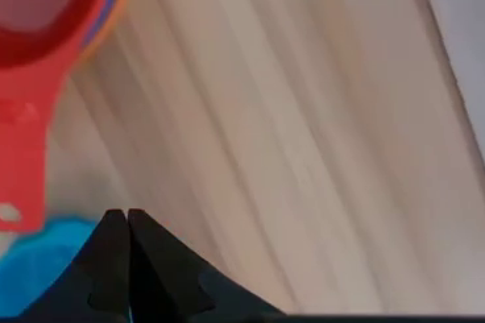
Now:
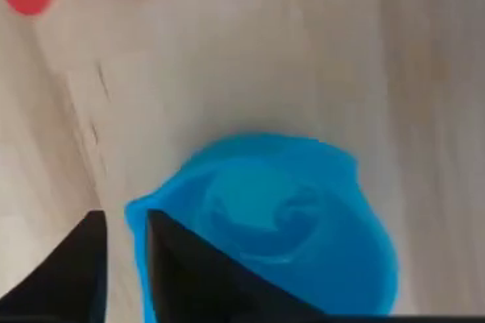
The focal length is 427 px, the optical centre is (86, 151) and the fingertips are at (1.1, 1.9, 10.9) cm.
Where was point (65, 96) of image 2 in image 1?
out of view
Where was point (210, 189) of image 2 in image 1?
[28, 263]
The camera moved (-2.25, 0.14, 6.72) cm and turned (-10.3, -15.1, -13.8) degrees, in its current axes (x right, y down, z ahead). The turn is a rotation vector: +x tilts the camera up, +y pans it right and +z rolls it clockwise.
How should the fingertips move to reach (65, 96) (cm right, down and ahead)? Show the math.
In image 1: out of view, so can't triangulate
Depth ~ 17.4 cm
Right of the camera = (x - centre x) * depth / focal length = (65 - 86) * 17.4 / 427 = -0.9 cm
Down from the camera = (y - centre y) * depth / focal length = (96 - 151) * 17.4 / 427 = -2.2 cm
Offset = (right, down, depth) - fingertips = (-0.9, -2.2, 17.4) - (1.1, 1.9, 10.9) = (-2.0, -4.1, 6.5) cm
Between the fingers? no
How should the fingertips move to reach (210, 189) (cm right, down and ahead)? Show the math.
In image 1: (28, 263)
Lens distortion: small
Without the rotation = (28, 263) rotated by (10.3, 15.1, 13.8) degrees = (125, 181)
Parallax in x = 125 - 210 = -85 px
Pixels from centre = 125 - 86 = 39 px
Depth = (focal length * move right - pixels from centre * move ahead) / parallax = (427 * (-2.25) - 39 * 6.72) / (-85) = (-960.75 - 262.08) / (-85) = -1222.83 / (-85) = 14.4 cm
Right of the camera = (x - centre x) * depth / focal length = (210 - 86) * 14.4 / 427 = 4.2 cm
Down from the camera = (y - centre y) * depth / focal length = (189 - 151) * 14.4 / 427 = 1.3 cm
Offset = (right, down, depth) - fingertips = (4.2, 1.3, 14.4) - (1.1, 1.9, 10.9) = (3.1, -0.6, 3.5) cm
Between the fingers? no
